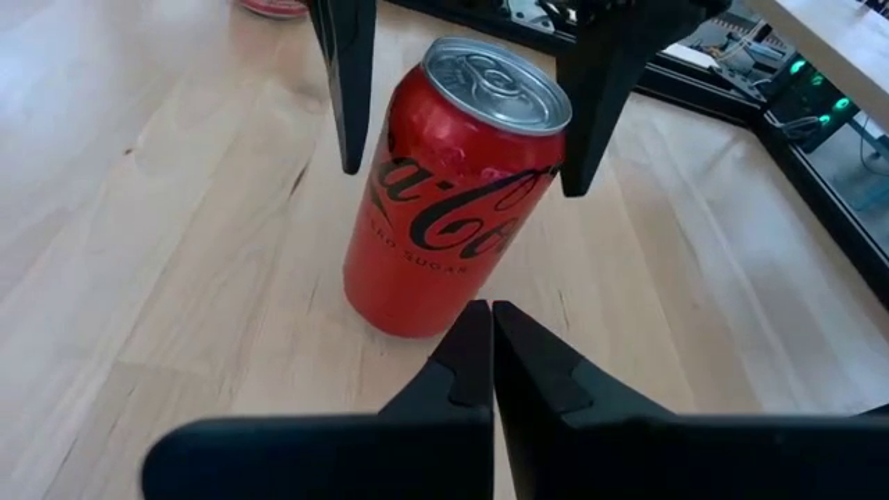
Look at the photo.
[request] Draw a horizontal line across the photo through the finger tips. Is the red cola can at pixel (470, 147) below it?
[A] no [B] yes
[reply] A
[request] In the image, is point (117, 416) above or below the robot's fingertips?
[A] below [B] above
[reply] A
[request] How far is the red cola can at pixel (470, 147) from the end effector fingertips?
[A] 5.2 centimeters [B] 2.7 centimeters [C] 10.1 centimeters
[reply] A
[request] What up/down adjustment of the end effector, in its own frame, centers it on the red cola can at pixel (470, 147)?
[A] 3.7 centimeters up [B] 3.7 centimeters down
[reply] A
